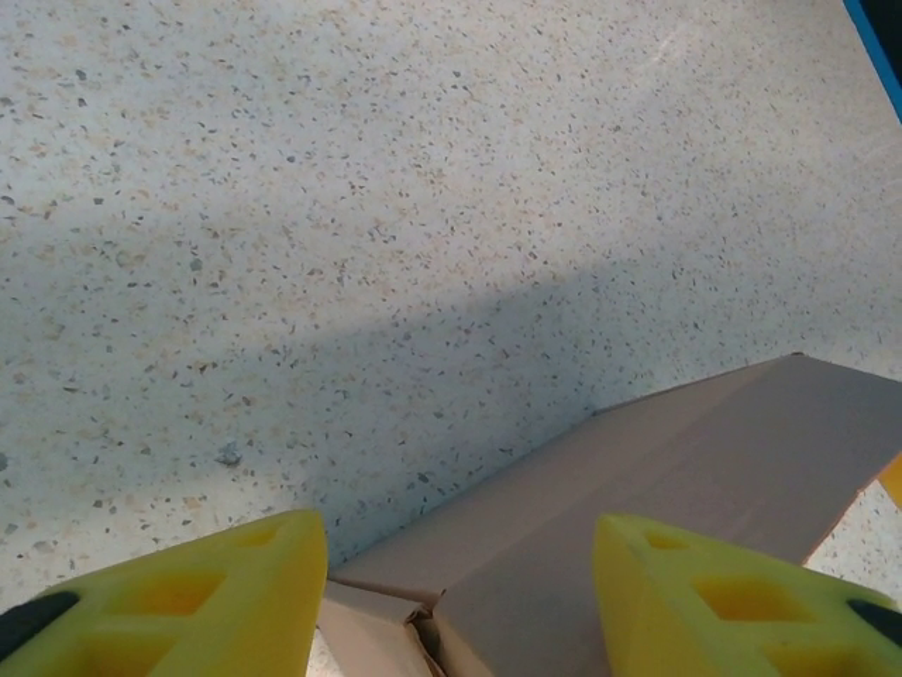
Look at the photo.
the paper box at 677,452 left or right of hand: right
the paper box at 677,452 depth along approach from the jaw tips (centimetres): 5.1
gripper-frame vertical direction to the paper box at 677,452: down
